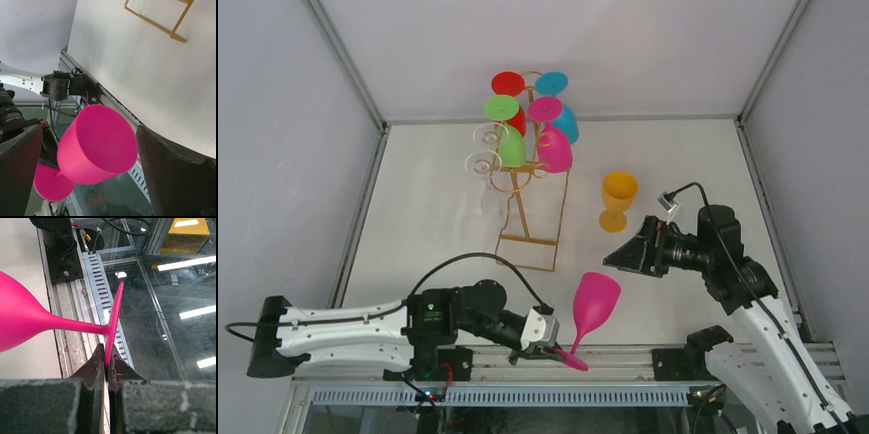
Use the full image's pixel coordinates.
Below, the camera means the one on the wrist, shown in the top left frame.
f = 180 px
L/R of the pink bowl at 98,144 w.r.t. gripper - Right
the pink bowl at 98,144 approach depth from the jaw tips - 0.9 cm
